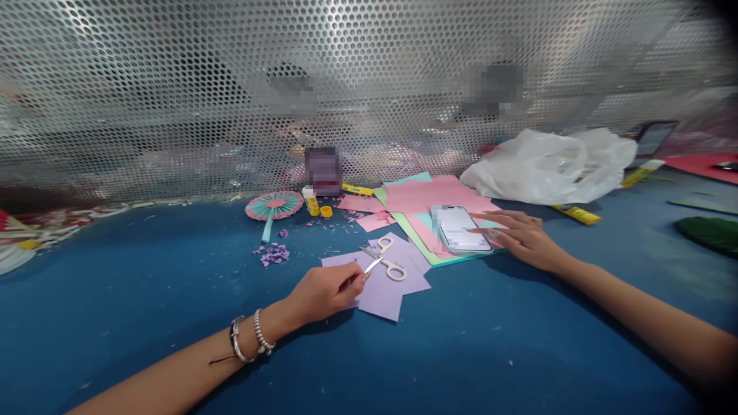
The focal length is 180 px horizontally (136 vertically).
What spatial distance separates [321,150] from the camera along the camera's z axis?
470 millimetres

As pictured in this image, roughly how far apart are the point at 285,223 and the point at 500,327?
415 mm

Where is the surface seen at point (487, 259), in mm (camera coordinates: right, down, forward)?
(199, 117, 337)

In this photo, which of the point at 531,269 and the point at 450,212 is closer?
the point at 531,269

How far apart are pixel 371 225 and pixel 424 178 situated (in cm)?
27.0

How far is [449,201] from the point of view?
47.1 cm

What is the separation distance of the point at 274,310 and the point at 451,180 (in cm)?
56.7

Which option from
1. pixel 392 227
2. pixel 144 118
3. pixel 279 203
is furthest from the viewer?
pixel 144 118

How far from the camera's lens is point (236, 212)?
1.441 feet

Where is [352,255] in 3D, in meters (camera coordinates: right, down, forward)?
(-0.030, 0.116, 0.332)

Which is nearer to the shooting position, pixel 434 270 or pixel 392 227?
pixel 434 270

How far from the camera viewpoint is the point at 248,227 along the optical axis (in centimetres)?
39.3

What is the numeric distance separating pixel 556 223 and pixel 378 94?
0.83 metres

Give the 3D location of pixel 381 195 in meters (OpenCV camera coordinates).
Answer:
(0.031, -0.043, 0.498)

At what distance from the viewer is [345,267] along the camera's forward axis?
0.24 meters

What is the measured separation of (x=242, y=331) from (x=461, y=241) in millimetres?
357

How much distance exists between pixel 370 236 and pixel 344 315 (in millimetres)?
176

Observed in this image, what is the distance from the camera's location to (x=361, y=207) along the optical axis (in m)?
0.46

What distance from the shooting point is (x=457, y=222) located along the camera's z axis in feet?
1.28

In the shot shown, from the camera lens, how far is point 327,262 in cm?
31.9

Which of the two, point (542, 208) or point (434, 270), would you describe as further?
point (542, 208)

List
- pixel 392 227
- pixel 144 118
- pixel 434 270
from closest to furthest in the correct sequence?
pixel 434 270, pixel 392 227, pixel 144 118

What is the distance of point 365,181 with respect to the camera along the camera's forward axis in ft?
1.82
